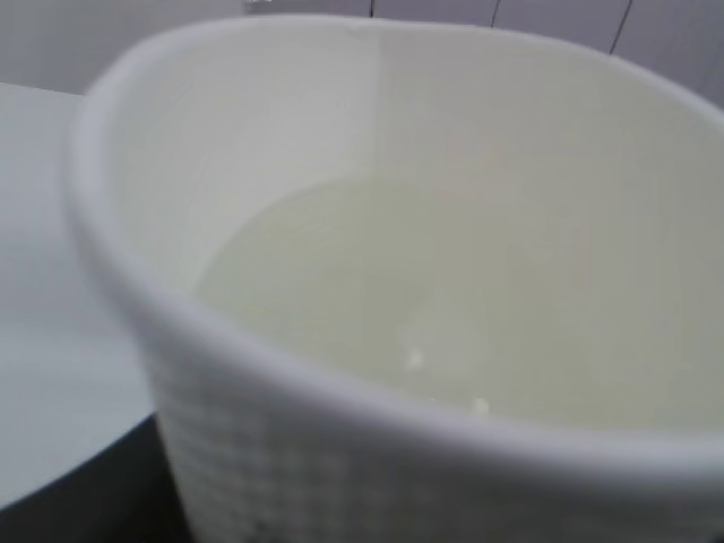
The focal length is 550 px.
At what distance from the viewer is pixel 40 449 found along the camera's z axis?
22.6cm

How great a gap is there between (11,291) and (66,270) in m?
0.030

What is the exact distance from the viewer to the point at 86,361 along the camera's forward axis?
0.268 metres

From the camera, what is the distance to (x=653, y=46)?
1066 millimetres

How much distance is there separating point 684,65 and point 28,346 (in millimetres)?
1208

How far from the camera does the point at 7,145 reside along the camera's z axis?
421 millimetres

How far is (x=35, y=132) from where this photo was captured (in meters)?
0.445

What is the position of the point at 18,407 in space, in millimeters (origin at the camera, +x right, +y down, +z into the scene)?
(-146, 66, 238)

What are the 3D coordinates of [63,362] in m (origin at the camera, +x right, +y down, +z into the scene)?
(-0.141, 0.052, 0.265)

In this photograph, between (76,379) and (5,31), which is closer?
(76,379)

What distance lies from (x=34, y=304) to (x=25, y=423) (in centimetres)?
7.9

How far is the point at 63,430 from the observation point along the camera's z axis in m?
0.235

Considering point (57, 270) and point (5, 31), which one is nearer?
point (57, 270)

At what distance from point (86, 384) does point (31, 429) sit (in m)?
0.030

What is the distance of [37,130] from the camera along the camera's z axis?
17.66 inches

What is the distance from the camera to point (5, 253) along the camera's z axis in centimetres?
32.0
